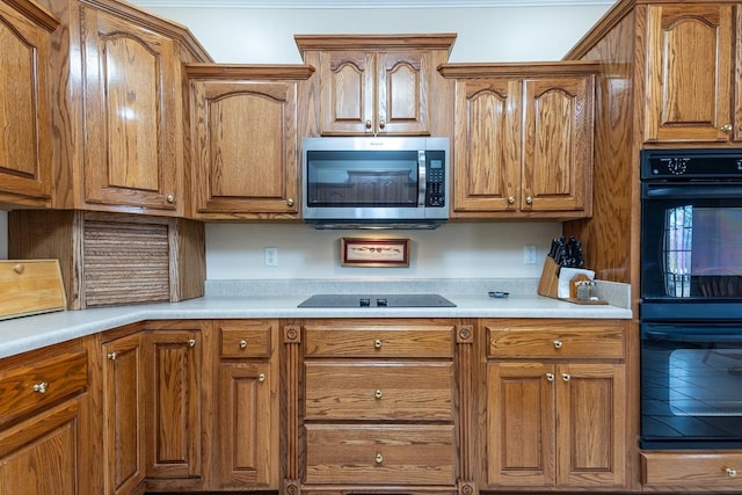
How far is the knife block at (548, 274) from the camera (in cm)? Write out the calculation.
Endpoints: (550, 256), (546, 297)
Actual span ~ 23.0 cm
Apparent span = sqrt((550 - 546)**2 + (297 - 256)**2) = 41 px
Focal length ~ 390 px
Distance = focal length * actual span / apparent span = 390 * 23.0 / 41 = 218.8 cm
